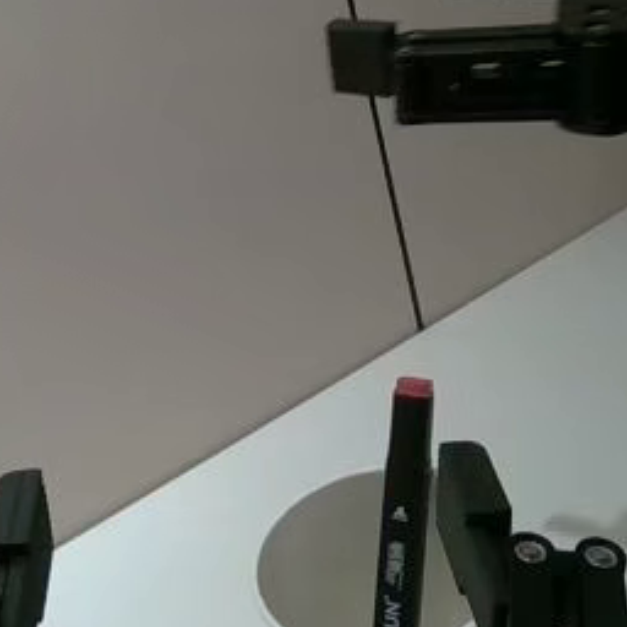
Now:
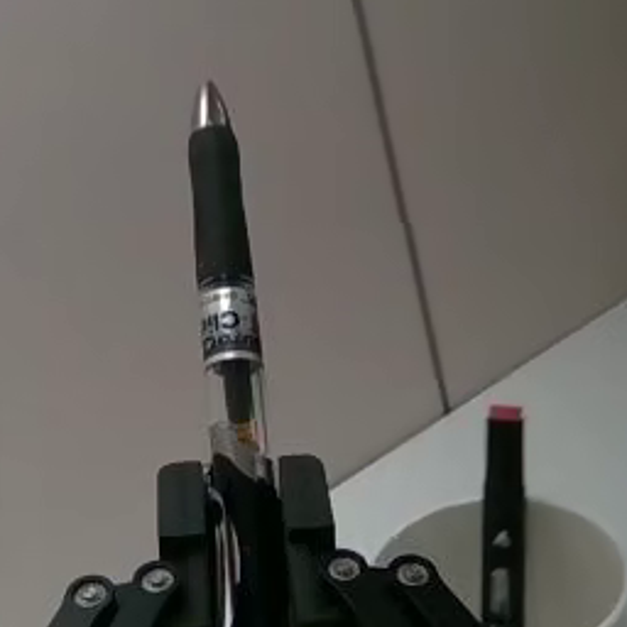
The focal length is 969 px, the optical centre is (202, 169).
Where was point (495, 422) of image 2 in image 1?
[401, 397]
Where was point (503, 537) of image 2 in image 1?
[400, 512]
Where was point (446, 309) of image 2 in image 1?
[425, 229]
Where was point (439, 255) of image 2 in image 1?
[418, 175]
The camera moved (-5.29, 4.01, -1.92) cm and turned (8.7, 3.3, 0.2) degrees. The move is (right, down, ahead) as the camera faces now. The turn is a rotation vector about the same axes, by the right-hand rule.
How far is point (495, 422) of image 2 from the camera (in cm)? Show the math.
Match in image 1: (401, 397)
Lens distortion: small
Corrected for the turn = (401, 397) rotated by (-8.7, -3.3, -0.2) degrees = (353, 555)
Disparity in x = 353 - 495 = -142 px
Pixels from centre = 353 - 202 = 151 px
Depth = (focal length · move right - pixels from centre · move ahead) / disparity = (969 · (-5.29) - 151 · (-1.92)) / (-142) = (-5126.01 - (-289.92)) / (-142) = -4836.09 / (-142) = 34.1 cm
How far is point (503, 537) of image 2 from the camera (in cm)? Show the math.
Match in image 1: (400, 512)
Lens distortion: small
Corrected for the turn = (400, 512) rotated by (-8.7, -3.3, -0.2) degrees = (355, 683)
Disparity in x = 355 - 503 = -148 px
Pixels from centre = 355 - 202 = 153 px
Depth = (focal length · move right - pixels from centre · move ahead) / disparity = (969 · (-5.29) - 153 · (-1.92)) / (-148) = (-5126.01 - (-293.76)) / (-148) = -4832.25 / (-148) = 32.7 cm
